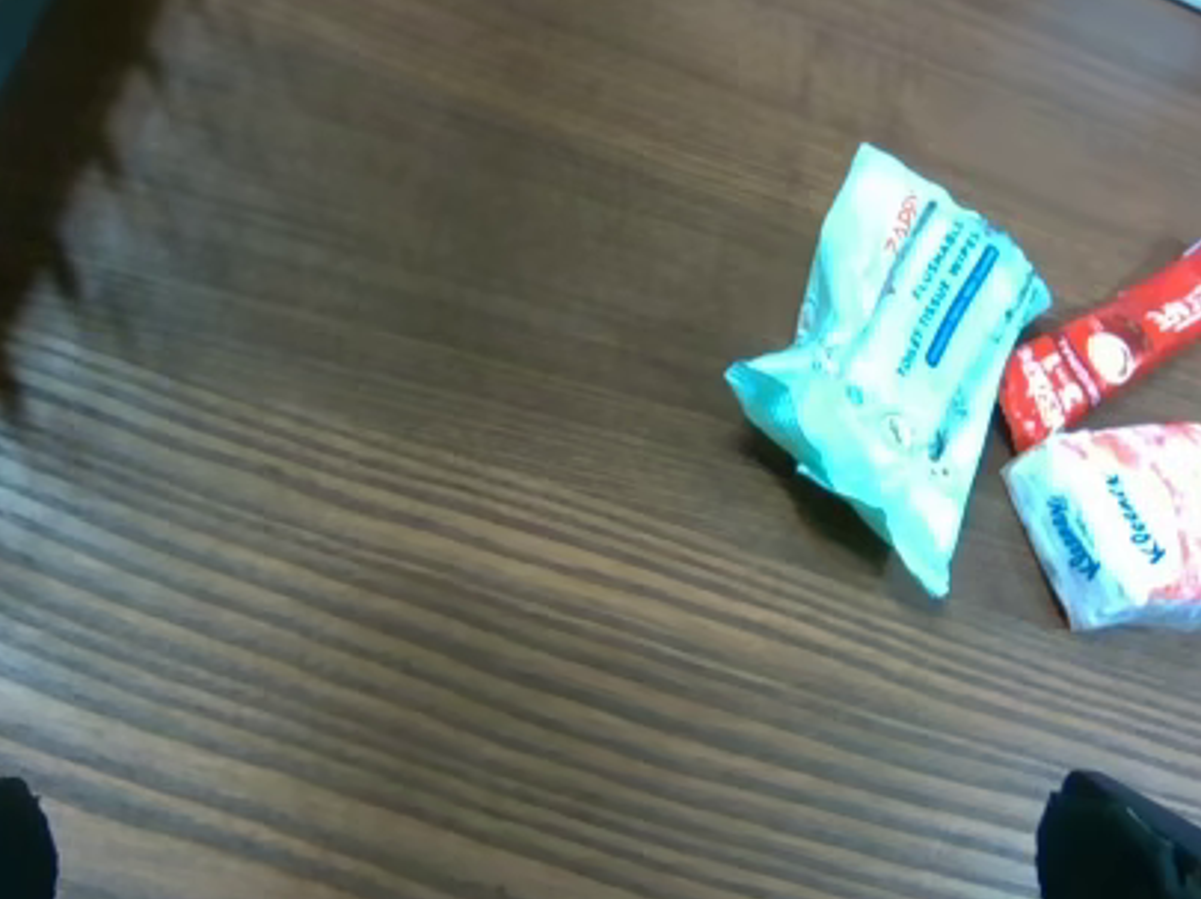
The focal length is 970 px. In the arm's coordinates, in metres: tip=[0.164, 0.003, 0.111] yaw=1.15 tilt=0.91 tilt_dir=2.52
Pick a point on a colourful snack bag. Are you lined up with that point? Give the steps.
Colourful snack bag: at (1172, 544)
Where the gripper would land if lowered straight down: (394, 877)
Error right in the picture ~ 0.204 m
Error up in the picture ~ 0.089 m
Picture right, in the arm's axes = (cos(yaw), sin(yaw)) = (cos(1.15), sin(1.15)) = (0.408, 0.913)
Picture up, in the arm's axes = (-sin(yaw), cos(yaw)) = (-0.913, 0.408)
Move = error right * picture right + error up * picture up = 0.204 * (0.408, 0.913) + 0.089 * (-0.913, 0.408) = (0.002, 0.223) m
Target = tip + move = (0.164, 0.003) + (0.002, 0.223) = (0.166, 0.226) m
Distance to move = sqrt(0.002**2 + 0.223**2) = 0.223 m
Lined up (within 0.02 m)? 0.223 >= 0.02, so no
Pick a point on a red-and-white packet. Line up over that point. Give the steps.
Red-and-white packet: at (1072, 366)
Where the gripper would land if lowered straight down: (394, 877)
Error right in the picture ~ 0.204 m
Error up in the picture ~ 0.157 m
Picture right, in the arm's axes = (cos(yaw), sin(yaw)) = (cos(1.15), sin(1.15)) = (0.408, 0.913)
Picture up, in the arm's axes = (-sin(yaw), cos(yaw)) = (-0.913, 0.408)
Move = error right * picture right + error up * picture up = 0.204 * (0.408, 0.913) + 0.157 * (-0.913, 0.408) = (-0.060, 0.250) m
Target = tip + move = (0.164, 0.003) + (-0.060, 0.250) = (0.104, 0.253) m
Distance to move = sqrt((-0.060)**2 + 0.250**2) = 0.257 m
Lined up before moving (within 0.02 m)? 0.257 >= 0.02, so no
